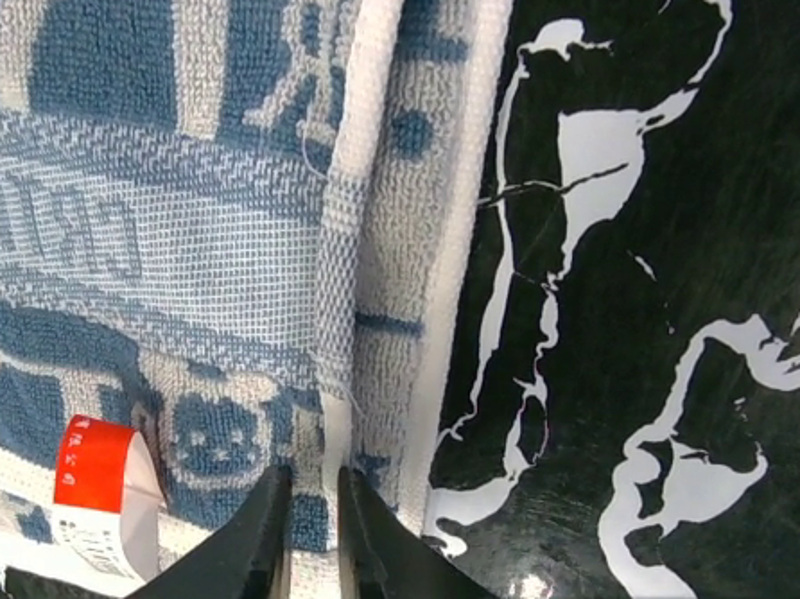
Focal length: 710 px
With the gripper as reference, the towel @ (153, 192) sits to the left.
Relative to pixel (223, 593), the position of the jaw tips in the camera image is higher.
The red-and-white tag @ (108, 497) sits 4.5cm from the gripper's fingertips.
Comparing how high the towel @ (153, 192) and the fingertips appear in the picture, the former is higher.
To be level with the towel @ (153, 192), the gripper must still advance 3.8cm.
